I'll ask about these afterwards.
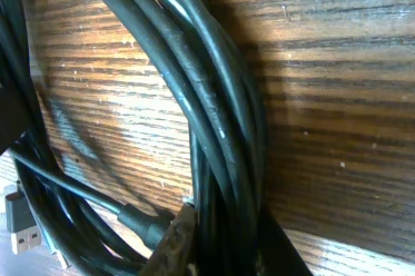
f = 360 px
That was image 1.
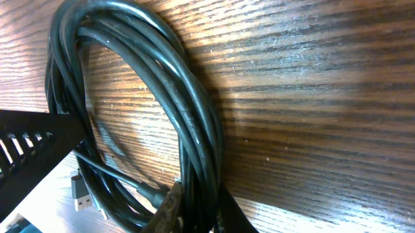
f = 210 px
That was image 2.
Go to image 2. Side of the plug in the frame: left.
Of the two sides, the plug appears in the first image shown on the left.
